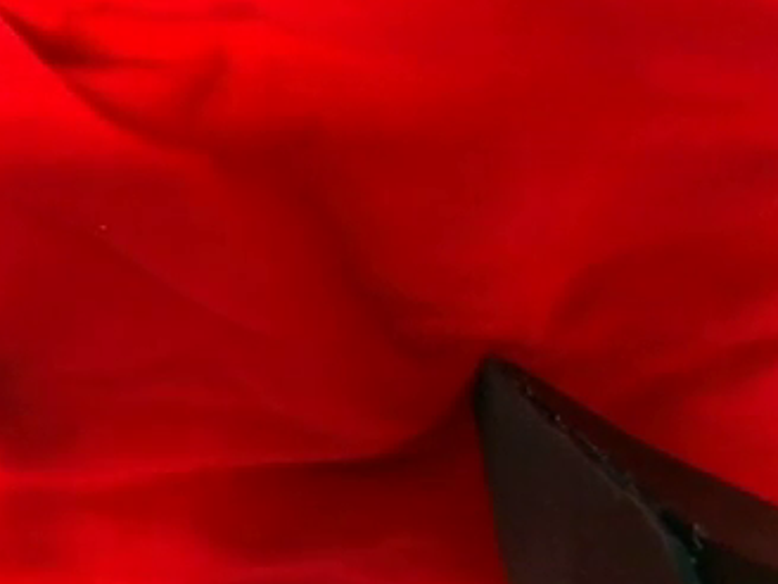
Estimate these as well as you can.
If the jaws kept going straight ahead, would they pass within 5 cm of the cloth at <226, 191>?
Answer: yes
